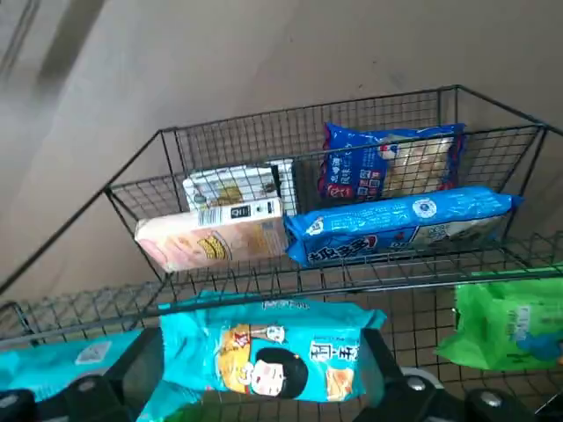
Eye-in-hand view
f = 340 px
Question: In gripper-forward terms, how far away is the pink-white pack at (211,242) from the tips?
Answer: ~0.211 meters

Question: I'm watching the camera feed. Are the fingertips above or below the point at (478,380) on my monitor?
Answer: above

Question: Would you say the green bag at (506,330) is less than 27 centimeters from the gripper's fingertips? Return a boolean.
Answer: true

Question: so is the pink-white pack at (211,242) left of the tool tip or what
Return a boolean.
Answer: true

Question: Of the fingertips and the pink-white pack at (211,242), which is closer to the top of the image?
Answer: the pink-white pack at (211,242)

